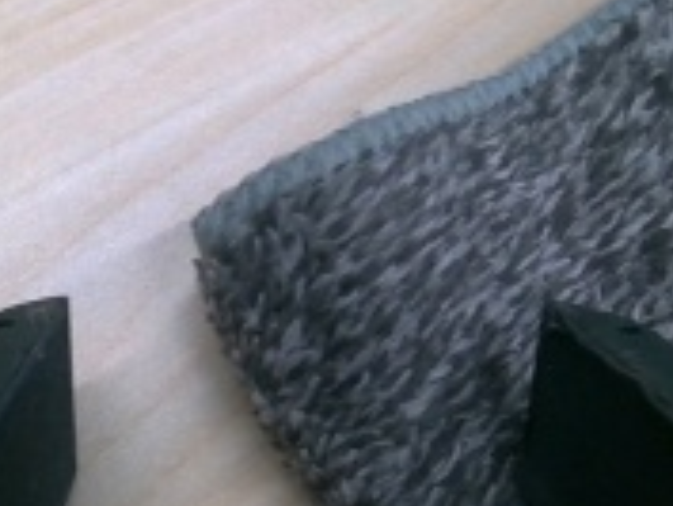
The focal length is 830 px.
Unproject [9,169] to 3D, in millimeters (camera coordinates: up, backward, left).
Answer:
(13, -120, 49)

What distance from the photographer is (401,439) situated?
92 millimetres

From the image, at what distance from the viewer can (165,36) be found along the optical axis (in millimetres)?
137

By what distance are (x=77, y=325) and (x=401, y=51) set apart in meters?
0.073

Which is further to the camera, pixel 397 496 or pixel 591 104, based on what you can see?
pixel 591 104

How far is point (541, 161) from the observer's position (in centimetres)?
11.2

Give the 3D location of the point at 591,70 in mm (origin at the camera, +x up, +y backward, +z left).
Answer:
(26, -124, -35)

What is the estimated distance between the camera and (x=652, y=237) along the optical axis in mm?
112

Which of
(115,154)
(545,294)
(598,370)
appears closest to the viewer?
(598,370)

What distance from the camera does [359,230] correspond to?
9.9 cm

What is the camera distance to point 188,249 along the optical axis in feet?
0.394

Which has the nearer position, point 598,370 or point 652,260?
point 598,370

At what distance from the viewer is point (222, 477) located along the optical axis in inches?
4.20

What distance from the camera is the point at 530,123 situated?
0.380 ft

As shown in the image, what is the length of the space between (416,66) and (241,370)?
0.065 metres

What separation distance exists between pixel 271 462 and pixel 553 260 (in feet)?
0.146

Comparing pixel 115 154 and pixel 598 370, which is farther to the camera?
pixel 115 154

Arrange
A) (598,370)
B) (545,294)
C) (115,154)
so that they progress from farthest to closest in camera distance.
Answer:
1. (115,154)
2. (545,294)
3. (598,370)

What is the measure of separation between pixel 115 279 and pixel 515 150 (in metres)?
0.057

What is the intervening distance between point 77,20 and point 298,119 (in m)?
0.040

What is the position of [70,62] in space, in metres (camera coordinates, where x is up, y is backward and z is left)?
(0.030, -0.130, 0.043)

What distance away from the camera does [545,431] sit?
0.088 m
